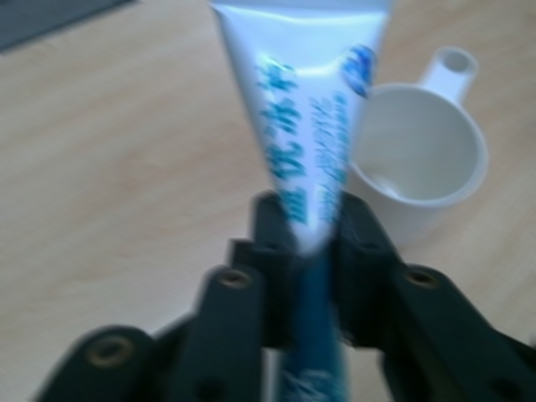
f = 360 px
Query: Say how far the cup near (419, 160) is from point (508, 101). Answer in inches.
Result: 6.9 inches
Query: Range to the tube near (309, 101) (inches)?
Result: 3.2 inches
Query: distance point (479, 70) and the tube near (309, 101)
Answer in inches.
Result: 13.7 inches
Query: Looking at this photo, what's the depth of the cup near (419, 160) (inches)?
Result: 9.1 inches
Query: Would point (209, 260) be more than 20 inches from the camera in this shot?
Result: no
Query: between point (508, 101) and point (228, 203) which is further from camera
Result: point (508, 101)
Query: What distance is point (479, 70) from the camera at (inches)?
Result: 13.7 inches
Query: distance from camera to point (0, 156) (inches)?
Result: 11.3 inches
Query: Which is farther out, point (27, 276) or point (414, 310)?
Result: point (27, 276)
